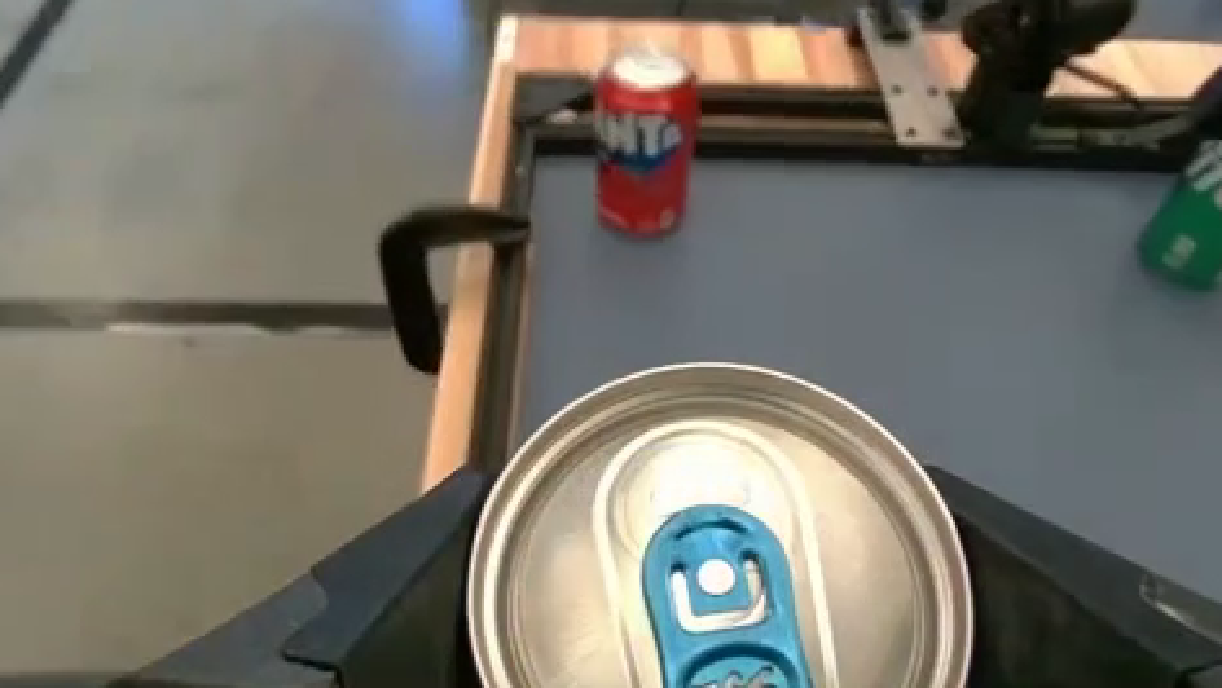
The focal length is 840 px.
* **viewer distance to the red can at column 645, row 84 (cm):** 51.0
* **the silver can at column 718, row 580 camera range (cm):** 8.4
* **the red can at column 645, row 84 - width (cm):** 6.2
